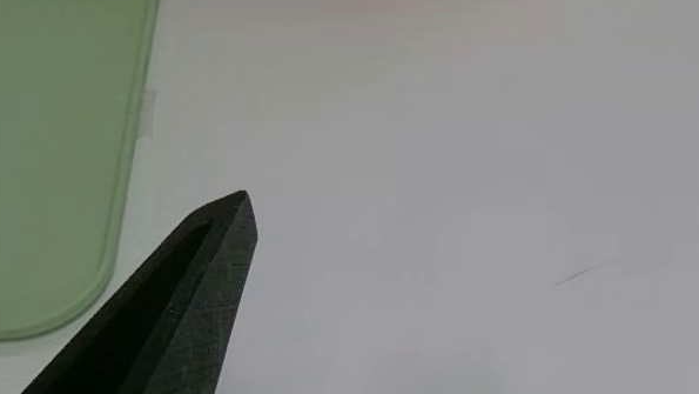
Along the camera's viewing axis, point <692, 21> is 425 mm out.
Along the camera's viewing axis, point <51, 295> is 326 mm out.
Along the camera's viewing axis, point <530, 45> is 413 mm out.
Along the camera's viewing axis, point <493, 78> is 398 mm out.
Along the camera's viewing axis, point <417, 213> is 345 mm out.
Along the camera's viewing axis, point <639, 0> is 435 mm out.
